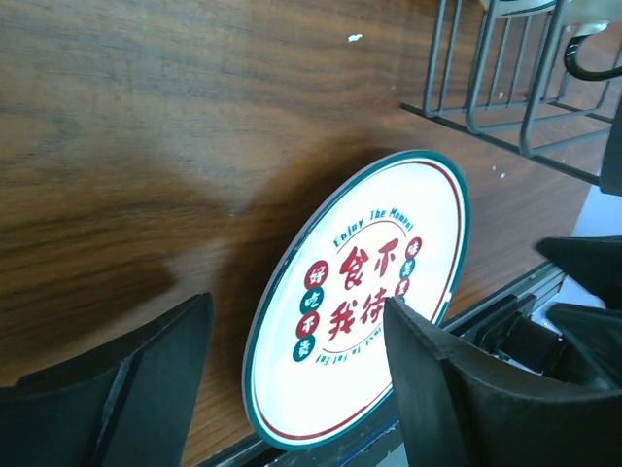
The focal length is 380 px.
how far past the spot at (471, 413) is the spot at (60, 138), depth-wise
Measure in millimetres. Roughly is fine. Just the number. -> 50
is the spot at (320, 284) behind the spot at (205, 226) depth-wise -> Yep
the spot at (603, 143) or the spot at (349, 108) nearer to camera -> spot at (349, 108)
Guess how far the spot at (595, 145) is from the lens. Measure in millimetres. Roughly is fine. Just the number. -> 552
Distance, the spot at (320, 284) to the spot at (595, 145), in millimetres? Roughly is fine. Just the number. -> 554
